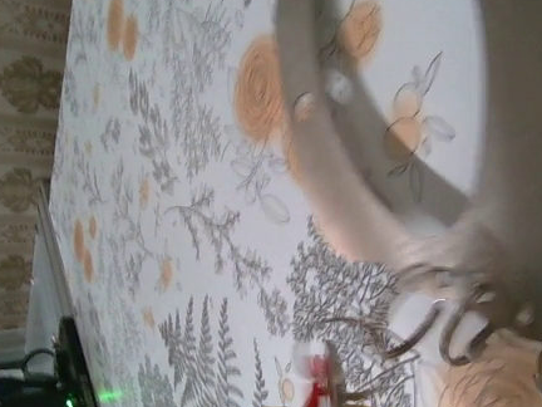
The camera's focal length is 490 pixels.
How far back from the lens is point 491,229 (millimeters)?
111 mm
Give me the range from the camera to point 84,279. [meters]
0.448 m
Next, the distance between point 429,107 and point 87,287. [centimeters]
38.5 cm
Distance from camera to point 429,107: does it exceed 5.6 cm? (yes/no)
Yes
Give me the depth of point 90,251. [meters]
0.429 m
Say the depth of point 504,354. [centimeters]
10.6 cm
